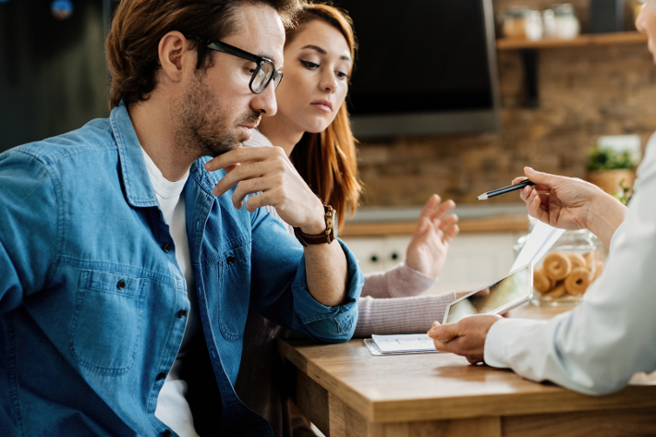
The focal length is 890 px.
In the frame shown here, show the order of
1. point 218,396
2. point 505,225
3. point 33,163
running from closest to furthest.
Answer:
point 33,163 → point 218,396 → point 505,225

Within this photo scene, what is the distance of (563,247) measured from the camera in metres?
1.86

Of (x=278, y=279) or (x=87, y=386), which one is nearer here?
(x=87, y=386)

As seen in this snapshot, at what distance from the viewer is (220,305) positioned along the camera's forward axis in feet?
4.79

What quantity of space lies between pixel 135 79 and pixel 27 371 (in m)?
0.49

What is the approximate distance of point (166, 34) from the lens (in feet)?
4.61

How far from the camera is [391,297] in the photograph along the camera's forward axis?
84.0 inches

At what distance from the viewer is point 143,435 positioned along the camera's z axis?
1.26 metres

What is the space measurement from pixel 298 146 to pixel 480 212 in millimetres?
1927

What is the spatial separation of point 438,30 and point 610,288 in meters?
3.17

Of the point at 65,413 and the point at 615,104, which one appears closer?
the point at 65,413

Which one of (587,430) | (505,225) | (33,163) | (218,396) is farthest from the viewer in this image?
(505,225)

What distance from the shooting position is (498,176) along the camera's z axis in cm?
417

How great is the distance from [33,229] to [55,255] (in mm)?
47

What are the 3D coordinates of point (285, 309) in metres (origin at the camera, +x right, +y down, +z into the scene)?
(-0.08, 0.16, 1.57)

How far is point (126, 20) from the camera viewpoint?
1482 millimetres

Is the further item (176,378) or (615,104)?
(615,104)

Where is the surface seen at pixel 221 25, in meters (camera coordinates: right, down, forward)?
(-0.17, -0.30, 1.41)

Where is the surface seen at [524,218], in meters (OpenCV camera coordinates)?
(0.79, 0.00, 3.56)

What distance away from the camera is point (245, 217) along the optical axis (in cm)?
156

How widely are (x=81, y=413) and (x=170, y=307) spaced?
19cm

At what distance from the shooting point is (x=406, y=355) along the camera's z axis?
1335 mm

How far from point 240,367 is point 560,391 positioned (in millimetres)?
773
